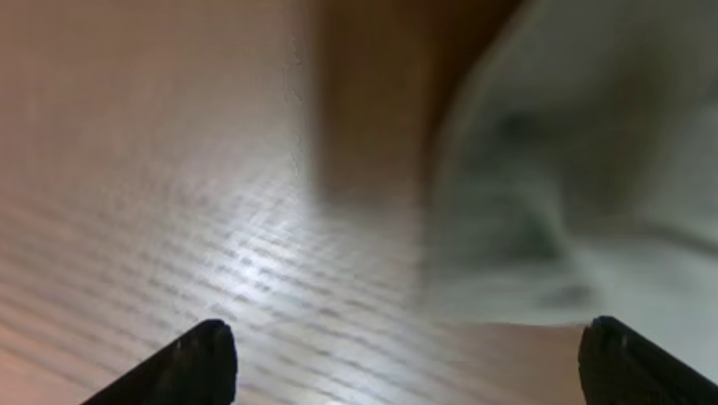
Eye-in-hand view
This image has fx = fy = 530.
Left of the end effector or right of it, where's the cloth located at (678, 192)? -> Right
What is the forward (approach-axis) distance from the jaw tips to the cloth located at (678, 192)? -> 0.068 meters
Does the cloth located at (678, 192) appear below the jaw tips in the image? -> No
